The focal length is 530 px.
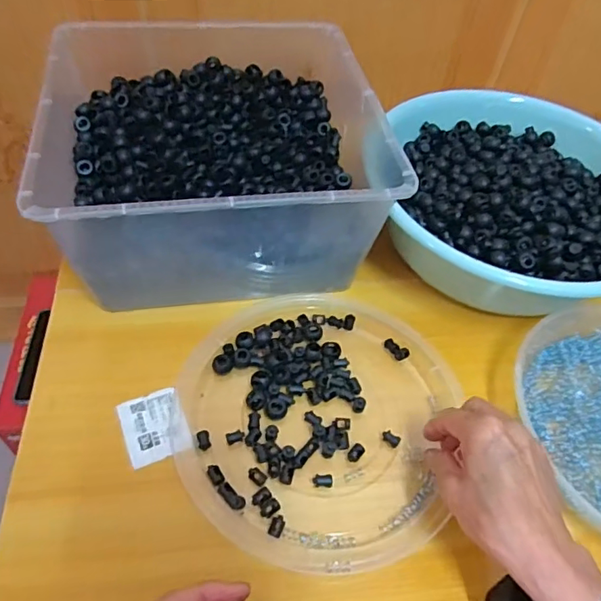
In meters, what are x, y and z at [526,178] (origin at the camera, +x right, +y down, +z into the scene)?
(0.221, -0.120, 0.522)

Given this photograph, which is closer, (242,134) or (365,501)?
(365,501)

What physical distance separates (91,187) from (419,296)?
0.336m

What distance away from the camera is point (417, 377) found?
47.8 cm

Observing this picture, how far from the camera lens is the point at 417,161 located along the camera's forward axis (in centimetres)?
56.9

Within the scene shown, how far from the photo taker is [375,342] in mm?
493

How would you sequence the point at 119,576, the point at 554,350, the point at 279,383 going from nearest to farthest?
the point at 119,576 < the point at 279,383 < the point at 554,350

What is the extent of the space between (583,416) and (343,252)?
9.99 inches

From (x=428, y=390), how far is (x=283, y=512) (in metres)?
0.167

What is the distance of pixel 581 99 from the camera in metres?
0.732

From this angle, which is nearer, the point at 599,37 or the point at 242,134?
the point at 242,134

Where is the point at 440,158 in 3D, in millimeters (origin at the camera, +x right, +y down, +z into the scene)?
(149, -152, 569)

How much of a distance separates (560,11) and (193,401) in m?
0.630

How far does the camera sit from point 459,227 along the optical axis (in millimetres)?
498

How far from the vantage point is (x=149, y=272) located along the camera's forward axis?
449mm

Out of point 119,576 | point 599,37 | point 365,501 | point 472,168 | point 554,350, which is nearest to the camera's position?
point 119,576

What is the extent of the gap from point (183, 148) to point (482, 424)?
1.314 ft

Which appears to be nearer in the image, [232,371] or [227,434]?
[227,434]

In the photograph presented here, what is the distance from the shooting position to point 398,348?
1.583ft

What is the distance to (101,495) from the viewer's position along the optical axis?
0.386m

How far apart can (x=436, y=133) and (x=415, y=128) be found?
0.024 metres

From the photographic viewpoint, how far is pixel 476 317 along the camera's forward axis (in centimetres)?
52.3

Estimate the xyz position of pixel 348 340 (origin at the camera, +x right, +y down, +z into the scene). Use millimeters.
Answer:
(45, 37, 490)
